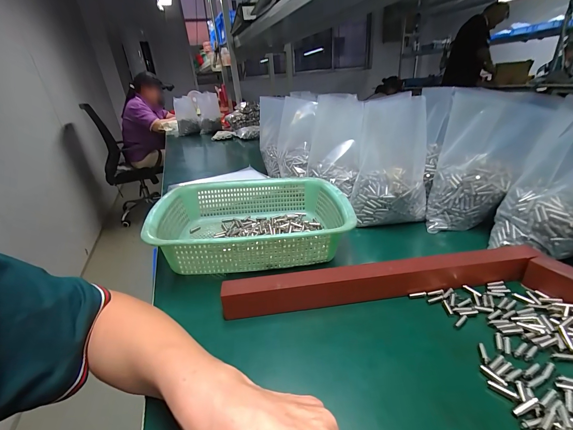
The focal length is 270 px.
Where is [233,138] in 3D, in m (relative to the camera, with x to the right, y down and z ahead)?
(-0.270, -0.390, 1.383)

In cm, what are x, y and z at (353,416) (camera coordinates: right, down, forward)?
(5.4, 16.2, 21.7)

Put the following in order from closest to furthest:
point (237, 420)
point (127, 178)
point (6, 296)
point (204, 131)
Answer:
point (237, 420) < point (6, 296) < point (204, 131) < point (127, 178)

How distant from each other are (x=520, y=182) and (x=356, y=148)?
0.274 meters

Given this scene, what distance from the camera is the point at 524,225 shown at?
1.220ft

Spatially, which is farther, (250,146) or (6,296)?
(250,146)

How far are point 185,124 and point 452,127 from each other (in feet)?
4.796

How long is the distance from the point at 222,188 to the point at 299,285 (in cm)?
28.1

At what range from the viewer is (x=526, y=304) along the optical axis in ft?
1.017

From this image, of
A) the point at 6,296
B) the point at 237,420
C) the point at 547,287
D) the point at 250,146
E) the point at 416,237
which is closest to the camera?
the point at 237,420

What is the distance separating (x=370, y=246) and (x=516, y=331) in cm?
27.2

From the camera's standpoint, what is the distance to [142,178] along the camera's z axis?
2.163 meters

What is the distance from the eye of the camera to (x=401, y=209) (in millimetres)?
472

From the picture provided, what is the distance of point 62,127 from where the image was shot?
75.79 inches

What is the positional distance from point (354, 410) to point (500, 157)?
44.8 centimetres

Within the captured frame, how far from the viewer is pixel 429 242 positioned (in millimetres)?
485

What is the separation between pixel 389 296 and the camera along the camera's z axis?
0.336 metres

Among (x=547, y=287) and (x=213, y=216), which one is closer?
(x=547, y=287)

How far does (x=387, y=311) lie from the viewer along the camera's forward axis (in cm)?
31.9

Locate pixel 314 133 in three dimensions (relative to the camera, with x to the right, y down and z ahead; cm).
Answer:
(6.6, -19.1, 63.7)

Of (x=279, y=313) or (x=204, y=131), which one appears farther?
(x=204, y=131)

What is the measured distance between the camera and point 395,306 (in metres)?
0.326

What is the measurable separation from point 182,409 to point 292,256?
0.752 ft
